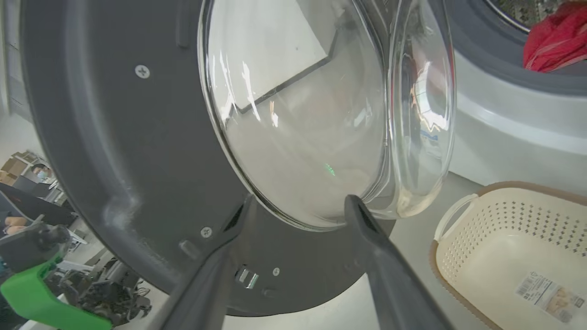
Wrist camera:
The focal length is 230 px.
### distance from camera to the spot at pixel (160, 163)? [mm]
About 136 mm from the camera.

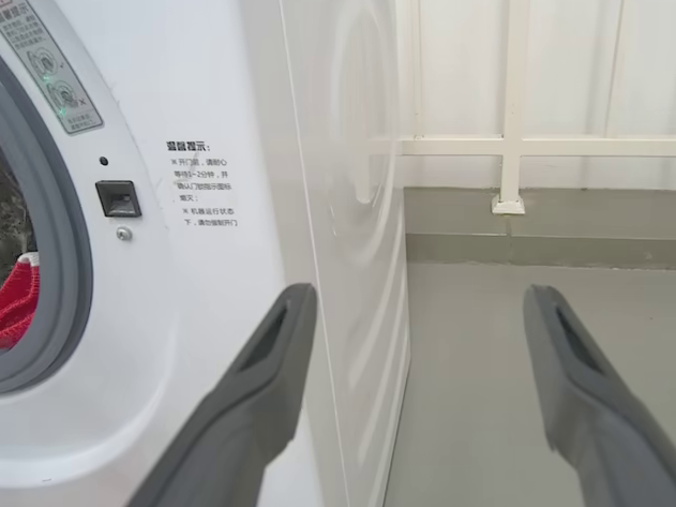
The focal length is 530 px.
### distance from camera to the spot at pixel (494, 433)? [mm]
About 691 mm from the camera.

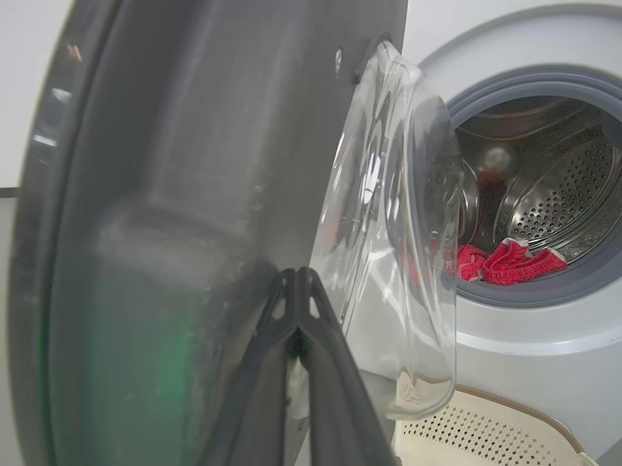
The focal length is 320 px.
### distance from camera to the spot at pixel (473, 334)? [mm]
About 535 mm from the camera.

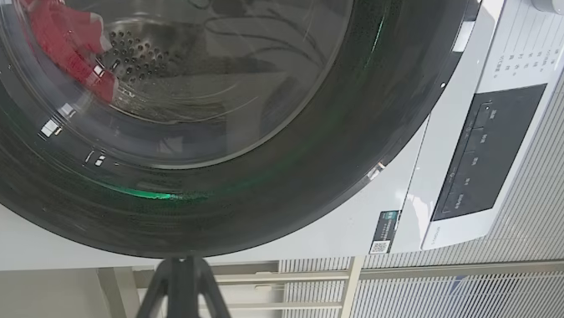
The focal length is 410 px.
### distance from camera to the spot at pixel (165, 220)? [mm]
About 400 mm from the camera.

